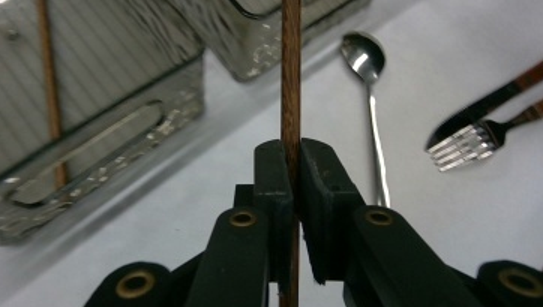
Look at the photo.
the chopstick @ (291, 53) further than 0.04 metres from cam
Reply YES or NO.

YES.

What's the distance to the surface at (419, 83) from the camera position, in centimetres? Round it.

The camera is 27 centimetres from the surface at (419, 83).

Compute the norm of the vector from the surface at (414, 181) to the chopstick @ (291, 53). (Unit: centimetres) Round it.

Best guess: 19 centimetres.

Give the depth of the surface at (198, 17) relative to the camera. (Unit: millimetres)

Depth: 221 millimetres.

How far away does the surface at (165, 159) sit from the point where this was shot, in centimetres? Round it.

Roughly 22 centimetres.

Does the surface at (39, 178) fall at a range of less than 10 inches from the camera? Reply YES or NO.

YES.

